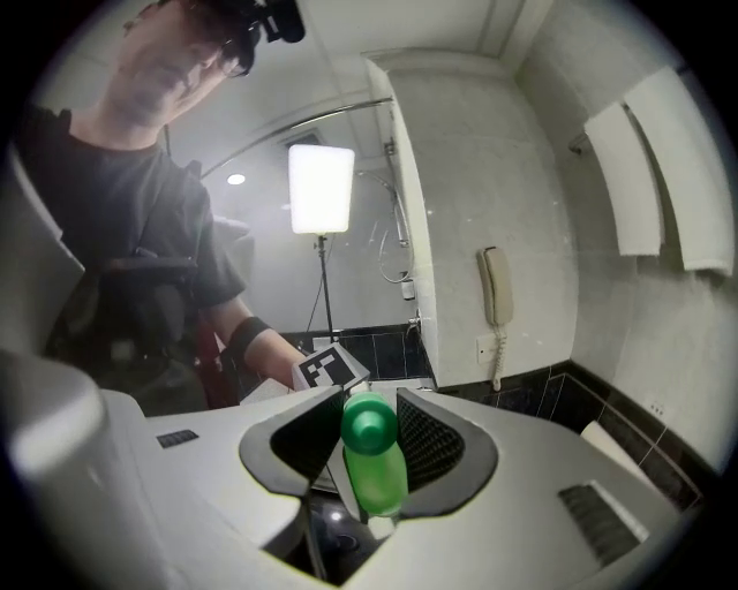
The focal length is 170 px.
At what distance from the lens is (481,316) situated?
47.4cm

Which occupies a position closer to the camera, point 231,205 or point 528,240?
point 528,240

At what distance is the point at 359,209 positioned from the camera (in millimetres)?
1060

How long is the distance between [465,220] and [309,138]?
1038 millimetres

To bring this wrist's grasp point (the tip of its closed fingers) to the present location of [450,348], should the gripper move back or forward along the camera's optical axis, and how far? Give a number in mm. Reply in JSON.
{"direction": "forward", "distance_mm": 395}

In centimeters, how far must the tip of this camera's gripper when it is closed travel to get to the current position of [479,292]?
48.7

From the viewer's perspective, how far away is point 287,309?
138.5cm

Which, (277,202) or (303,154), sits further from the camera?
(277,202)

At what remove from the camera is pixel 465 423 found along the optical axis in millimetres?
54

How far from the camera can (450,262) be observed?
46.7 cm

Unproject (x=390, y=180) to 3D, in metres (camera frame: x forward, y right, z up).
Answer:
(0.949, 0.114, 0.716)

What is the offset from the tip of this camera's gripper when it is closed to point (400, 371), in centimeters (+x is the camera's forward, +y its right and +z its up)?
(122.9, 24.2, -55.2)

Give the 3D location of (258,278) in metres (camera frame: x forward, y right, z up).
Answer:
(1.388, -1.002, 0.166)

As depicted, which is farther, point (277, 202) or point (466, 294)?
point (277, 202)

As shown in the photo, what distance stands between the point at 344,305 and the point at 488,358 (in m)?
1.01

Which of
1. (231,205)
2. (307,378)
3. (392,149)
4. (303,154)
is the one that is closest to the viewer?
(307,378)

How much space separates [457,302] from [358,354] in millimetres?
1055

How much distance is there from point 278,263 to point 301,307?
1.367 feet

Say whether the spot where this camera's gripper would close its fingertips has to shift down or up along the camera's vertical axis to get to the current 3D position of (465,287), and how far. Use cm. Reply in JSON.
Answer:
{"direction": "up", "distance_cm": 8.0}

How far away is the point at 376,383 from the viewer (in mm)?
1348

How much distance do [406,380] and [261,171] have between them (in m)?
2.01

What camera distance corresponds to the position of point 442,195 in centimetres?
44.3

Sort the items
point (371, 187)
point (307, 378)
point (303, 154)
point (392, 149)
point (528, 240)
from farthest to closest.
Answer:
point (371, 187) > point (392, 149) > point (303, 154) > point (528, 240) > point (307, 378)

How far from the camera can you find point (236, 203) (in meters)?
1.23

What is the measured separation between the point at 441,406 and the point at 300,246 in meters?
1.42

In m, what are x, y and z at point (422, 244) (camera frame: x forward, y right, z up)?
(0.579, 0.177, 0.181)

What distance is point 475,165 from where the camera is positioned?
41.2cm
